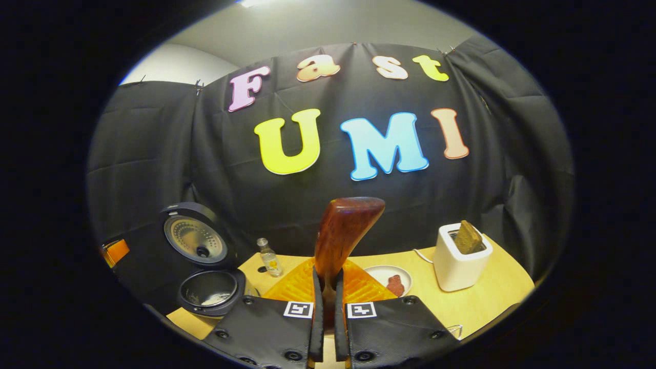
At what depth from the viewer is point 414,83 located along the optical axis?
0.62 metres

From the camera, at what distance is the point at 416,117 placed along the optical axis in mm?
651

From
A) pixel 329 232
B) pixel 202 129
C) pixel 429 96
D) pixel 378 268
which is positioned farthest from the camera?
pixel 202 129

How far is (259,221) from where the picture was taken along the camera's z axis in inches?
32.58

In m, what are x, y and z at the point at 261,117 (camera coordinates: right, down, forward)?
(-0.364, -0.426, 0.755)

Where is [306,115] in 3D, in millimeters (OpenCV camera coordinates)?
(-109, -399, 722)

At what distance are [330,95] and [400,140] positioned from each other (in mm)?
423

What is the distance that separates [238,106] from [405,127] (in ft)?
3.05

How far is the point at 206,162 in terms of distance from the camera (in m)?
0.85

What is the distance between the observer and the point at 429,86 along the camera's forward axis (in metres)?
0.61

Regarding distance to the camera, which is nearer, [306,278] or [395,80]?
[306,278]

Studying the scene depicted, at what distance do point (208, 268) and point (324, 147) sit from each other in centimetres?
72.5

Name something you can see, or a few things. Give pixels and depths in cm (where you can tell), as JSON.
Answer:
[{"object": "chopstick holder", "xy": [458, 261], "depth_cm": 26.7}, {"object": "cooker", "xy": [210, 289]}, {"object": "small glass bottle", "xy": [269, 256]}, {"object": "spoon handle", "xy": [346, 233], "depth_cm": 8.6}, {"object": "brown utensil", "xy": [467, 237]}, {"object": "wooden table", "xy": [492, 292]}]

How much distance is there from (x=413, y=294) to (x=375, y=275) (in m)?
0.17

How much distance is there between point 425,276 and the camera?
0.41 meters

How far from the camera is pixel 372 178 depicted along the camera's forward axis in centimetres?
72.8

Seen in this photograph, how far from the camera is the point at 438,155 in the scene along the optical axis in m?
0.65

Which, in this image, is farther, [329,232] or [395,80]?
[395,80]
